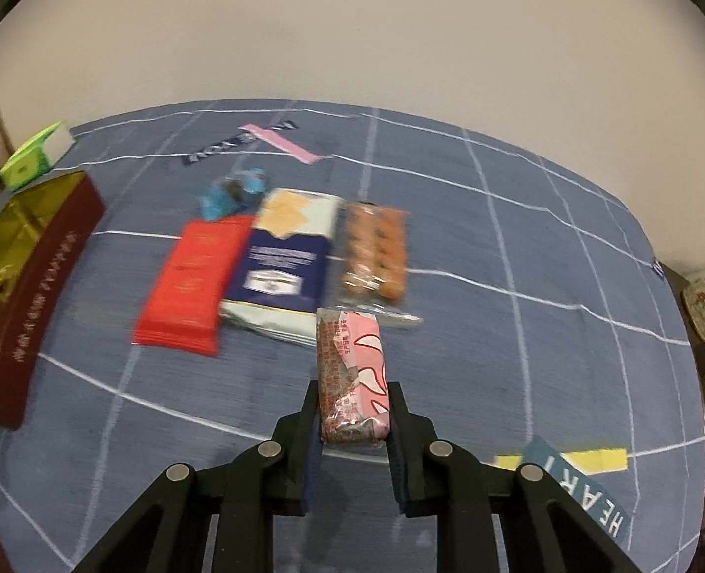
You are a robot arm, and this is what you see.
<question>depth from camera for the navy-and-pale pack @ <281, 269>
(in inches)</question>
<answer>About 7.1 inches</answer>
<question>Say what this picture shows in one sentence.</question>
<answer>A black two-fingered gripper holds a small pink-and-white wrapped item above a blue table with white lines, where several other packets lie.</answer>
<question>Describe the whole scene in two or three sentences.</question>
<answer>A black gripper reaches in from the bottom of the view, with a small pink-and-white wrapped item between its fingers. Beyond it, a red packet, a navy-and-pale packet, a clear packet with brown contents and a small blue wrapped item lie on a blue surface crossed by white lines. A dark red container with a gold-coloured inside is at the left edge, strips of tape are stuck to the surface, and a plain pale wall is behind.</answer>
<question>Need depth of the red pack @ <192, 284> from the camera. (in inches)</question>
<answer>About 6.8 inches</answer>
<question>Which of the pink-and-white wrapped snack @ <353, 373> and the blue candy @ <232, 194> is the camera farther from?</question>
<answer>The blue candy</answer>
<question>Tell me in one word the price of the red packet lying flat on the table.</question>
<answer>Unknown</answer>
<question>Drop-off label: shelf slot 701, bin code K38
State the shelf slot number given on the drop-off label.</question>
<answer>The shelf slot number is 701.</answer>
